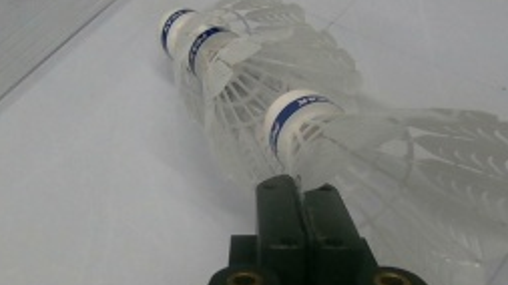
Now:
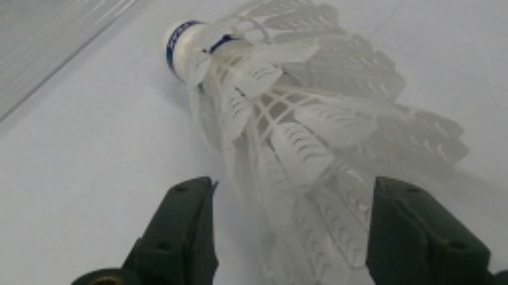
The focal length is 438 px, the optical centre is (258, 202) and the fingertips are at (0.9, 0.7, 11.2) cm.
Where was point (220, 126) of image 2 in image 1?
[205, 103]
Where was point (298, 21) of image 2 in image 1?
[273, 15]
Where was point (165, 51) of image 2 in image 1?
[161, 34]
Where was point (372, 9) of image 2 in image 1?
out of view
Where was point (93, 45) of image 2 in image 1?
[95, 22]
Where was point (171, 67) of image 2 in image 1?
[164, 47]
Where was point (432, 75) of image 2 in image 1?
[383, 55]
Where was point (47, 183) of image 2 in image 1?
[54, 142]
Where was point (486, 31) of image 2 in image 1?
[432, 17]
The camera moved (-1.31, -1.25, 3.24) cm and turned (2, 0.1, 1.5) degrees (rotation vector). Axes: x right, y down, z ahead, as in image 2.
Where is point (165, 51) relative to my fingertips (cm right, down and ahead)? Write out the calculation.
Match in image 1: (161, 34)
Lens distortion: small
Without the rotation = (161, 34) rotated by (-2, -0.1, -1.5) degrees = (157, 54)
Disparity in x = 157 - 165 = -8 px, too small to triangulate
Estimated depth: about 18.8 cm
Right of the camera = (x - centre x) * depth / focal length = (165 - 258) * 18.8 / 438 = -4.0 cm
Down from the camera = (y - centre y) * depth / focal length = (51 - 202) * 18.8 / 438 = -6.5 cm
From the fingertips = (right, down, depth) - fingertips = (-4.0, -6.5, 18.8) - (0.9, 0.7, 11.2) = (-4.9, -7.2, 7.6) cm
Is that point where the fingertips would close? no
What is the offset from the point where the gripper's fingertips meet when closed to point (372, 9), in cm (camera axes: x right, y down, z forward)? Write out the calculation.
Match in image 1: out of view, so can't triangulate
Estimated depth: about 19.6 cm
Right of the camera = (x - centre x) * depth / focal length = (372 - 258) * 19.6 / 438 = 5.1 cm
Down from the camera = (y - centre y) * depth / focal length = (9 - 202) * 19.6 / 438 = -8.6 cm
From the fingertips = (right, down, depth) - fingertips = (5.1, -8.6, 19.6) - (0.9, 0.7, 11.2) = (4.2, -9.3, 8.4) cm
Is that point where the fingertips would close? no
